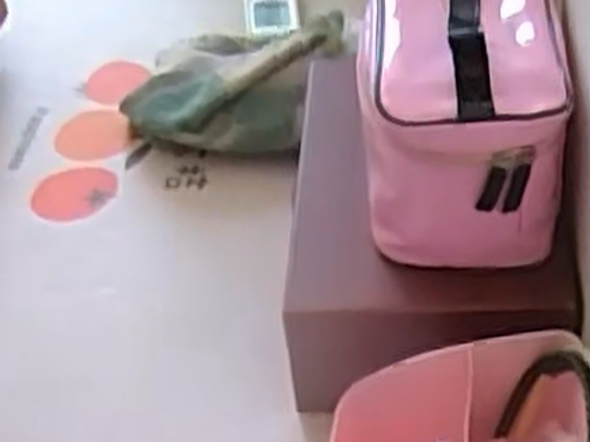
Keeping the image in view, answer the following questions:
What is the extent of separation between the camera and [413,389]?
2.113 feet

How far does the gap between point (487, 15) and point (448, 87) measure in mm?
84

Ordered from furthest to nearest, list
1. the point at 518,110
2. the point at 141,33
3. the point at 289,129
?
the point at 141,33
the point at 289,129
the point at 518,110

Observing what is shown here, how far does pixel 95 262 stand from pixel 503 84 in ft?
1.235

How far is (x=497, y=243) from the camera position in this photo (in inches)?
25.34

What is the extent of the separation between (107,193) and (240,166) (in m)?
0.105

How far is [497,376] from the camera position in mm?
627

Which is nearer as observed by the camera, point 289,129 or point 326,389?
point 326,389

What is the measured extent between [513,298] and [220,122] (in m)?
0.326

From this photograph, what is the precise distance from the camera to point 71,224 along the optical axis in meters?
0.868

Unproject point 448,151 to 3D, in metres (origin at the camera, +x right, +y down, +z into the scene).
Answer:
(0.086, -0.039, 0.599)

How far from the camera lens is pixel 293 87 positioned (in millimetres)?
894

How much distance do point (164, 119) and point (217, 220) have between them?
0.102m

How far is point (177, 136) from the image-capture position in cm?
88.5

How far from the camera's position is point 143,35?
1090 millimetres

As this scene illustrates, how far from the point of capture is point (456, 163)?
60.3 cm

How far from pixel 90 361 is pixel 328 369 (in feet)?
0.639

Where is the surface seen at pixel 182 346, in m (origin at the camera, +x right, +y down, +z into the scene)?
(-0.075, 0.086, 0.785)

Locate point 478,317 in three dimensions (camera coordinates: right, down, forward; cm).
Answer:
(10.8, 5.7, 62.9)

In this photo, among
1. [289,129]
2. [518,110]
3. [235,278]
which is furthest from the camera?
[289,129]

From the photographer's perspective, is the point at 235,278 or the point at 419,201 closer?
the point at 419,201

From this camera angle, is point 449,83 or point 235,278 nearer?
point 449,83

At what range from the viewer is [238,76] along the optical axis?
2.978 feet
